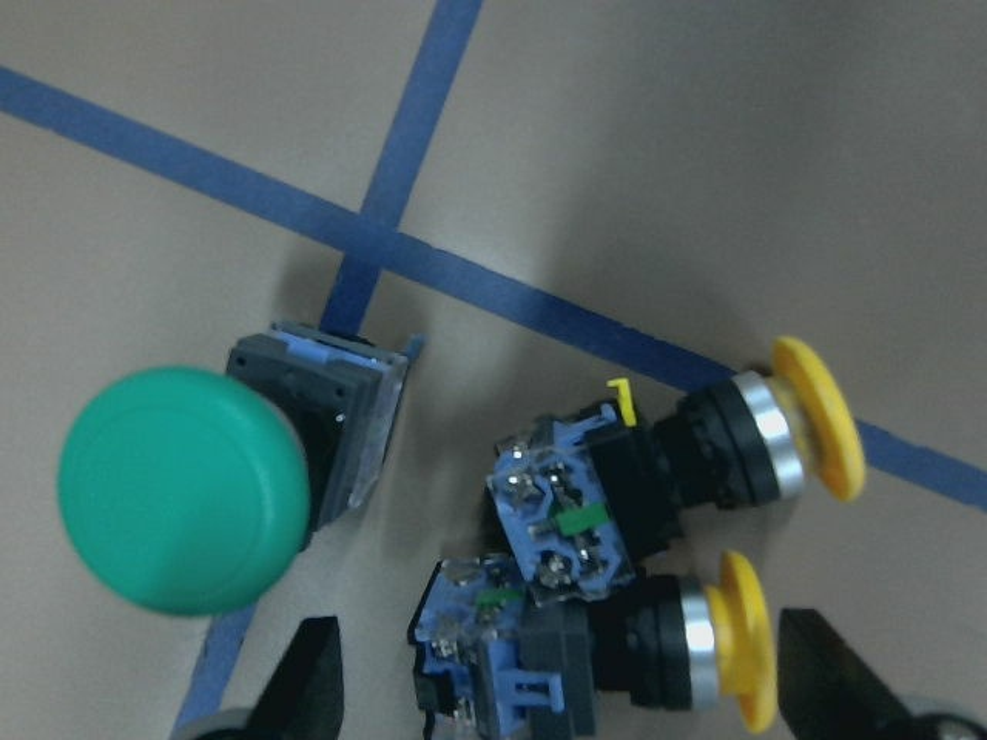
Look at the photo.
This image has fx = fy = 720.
### Operator question: is the green button at [182, 477] to the gripper's left in this view? Write 1 for yes and 0 for no.
1

### In the tool frame, what's the up-or-down component of the offset to the green button at [182, 477] from the tool axis? Answer in a sentence.
Offset is 49 mm up.

